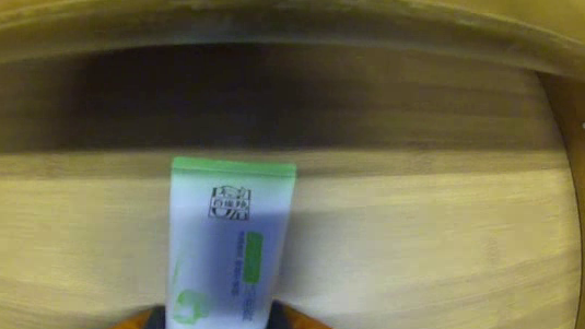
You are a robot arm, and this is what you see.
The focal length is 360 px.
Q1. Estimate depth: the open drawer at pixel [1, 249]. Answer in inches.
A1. 5.4 in

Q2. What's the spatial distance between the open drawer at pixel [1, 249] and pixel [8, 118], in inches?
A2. 3.5 in

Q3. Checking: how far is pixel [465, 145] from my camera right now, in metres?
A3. 0.198 m

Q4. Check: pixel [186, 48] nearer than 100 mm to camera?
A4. no

